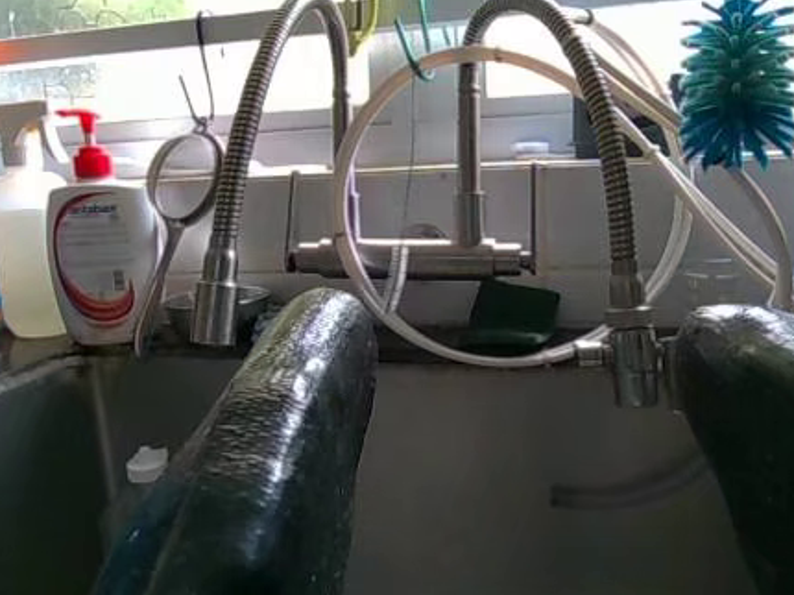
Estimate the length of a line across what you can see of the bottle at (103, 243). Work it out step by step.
Physical size ≈ 16.1 cm
Endpoints: (103, 148), (103, 344)
Size in pixels = 344 - 148 = 196 px
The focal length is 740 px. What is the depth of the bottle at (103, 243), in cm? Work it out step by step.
Depth = focal length × physical size / size in pixels = 740 × 16.1 / 196 = 60.8 cm
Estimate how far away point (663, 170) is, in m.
0.466
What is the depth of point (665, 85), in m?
0.537
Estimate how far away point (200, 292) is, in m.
0.395
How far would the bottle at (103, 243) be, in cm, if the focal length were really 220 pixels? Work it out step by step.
Depth = focal length × physical size / size in pixels = 220 × 16.1 / 196 = 18.1 cm
